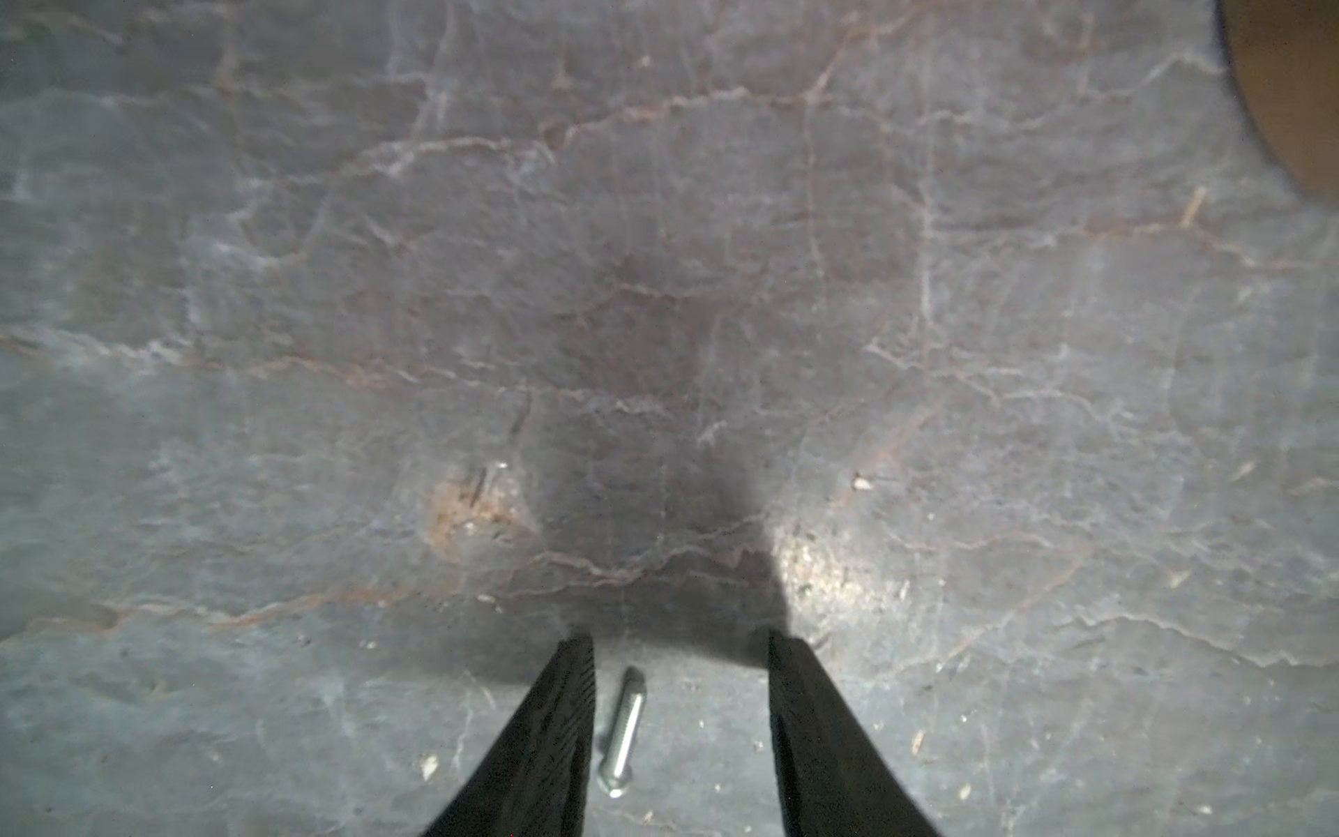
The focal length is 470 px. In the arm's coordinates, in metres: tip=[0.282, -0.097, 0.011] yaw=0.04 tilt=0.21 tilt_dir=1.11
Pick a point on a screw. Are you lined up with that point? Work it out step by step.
Screw: at (616, 774)
Where the gripper would land: (674, 664)
Error right in the picture ≈ -0.013 m
Error up in the picture ≈ -0.026 m
Picture right, in the arm's axes = (cos(yaw), sin(yaw)) = (cos(0.04), sin(0.04)) = (0.999, 0.040)
Picture up, in the arm's axes = (-sin(yaw), cos(yaw)) = (-0.040, 0.999)
Move = error right × picture right + error up × picture up = -0.013 × (0.999, 0.040) + (-0.026) × (-0.040, 0.999) = (-0.012, -0.026) m
Goal = tip + move = (0.282, -0.097) + (-0.012, -0.026) = (0.270, -0.123) m
Distance to move = √((-0.012)² + (-0.026)²) = 0.029 m
Lined up (within 0.02 m)? 0.029 ≥ 0.02, so no
